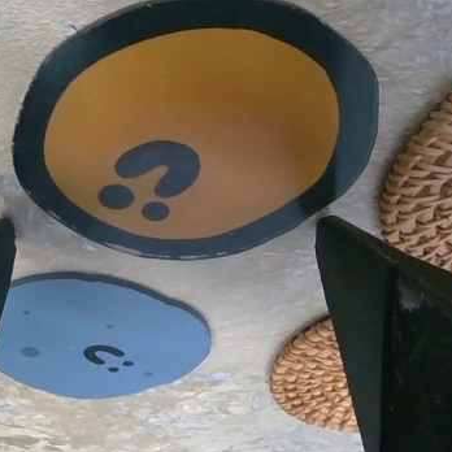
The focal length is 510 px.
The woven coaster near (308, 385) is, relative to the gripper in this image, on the right.
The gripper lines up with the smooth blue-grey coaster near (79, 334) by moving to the left.
